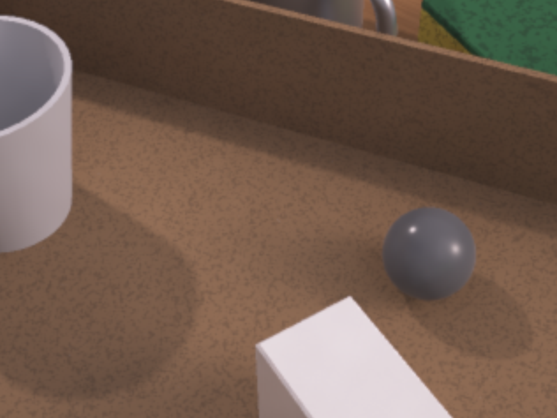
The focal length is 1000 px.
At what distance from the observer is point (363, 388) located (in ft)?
1.113

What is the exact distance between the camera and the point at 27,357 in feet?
1.384

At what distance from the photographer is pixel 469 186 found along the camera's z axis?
0.484 meters

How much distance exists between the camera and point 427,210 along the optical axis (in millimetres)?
423

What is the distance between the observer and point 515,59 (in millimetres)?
495

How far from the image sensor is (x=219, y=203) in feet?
1.571

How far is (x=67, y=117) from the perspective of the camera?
0.430 meters

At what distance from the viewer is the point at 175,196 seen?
482mm

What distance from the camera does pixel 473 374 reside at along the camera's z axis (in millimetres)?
413
